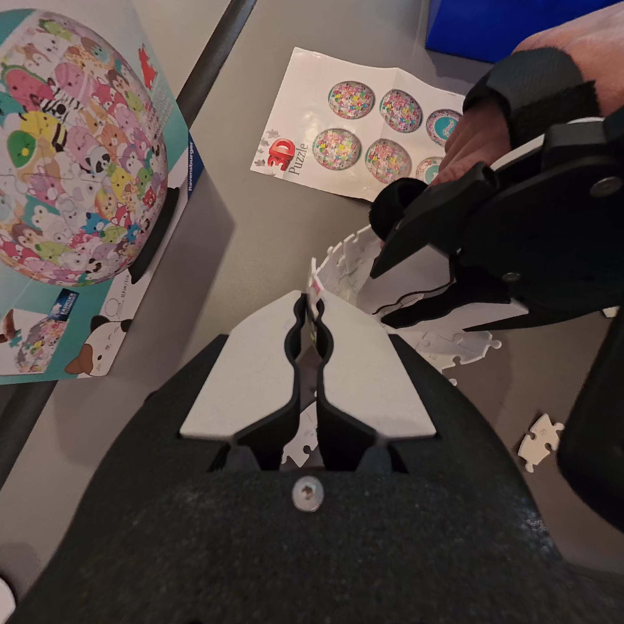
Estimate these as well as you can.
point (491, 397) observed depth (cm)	21
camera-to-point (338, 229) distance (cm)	23
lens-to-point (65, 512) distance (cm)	18
